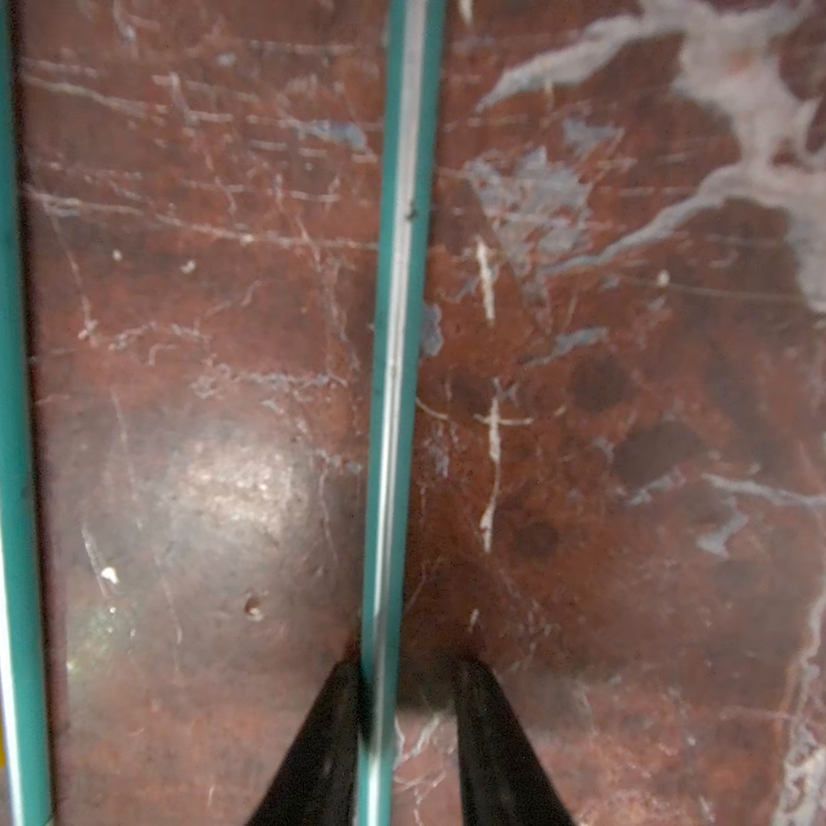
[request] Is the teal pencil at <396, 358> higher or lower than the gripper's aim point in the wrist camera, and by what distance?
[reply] Up by 0.06 meters
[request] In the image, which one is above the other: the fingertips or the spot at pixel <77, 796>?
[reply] The fingertips
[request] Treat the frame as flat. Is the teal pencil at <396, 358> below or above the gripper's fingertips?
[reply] Above
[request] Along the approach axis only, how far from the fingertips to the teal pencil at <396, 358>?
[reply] 0.01 meters
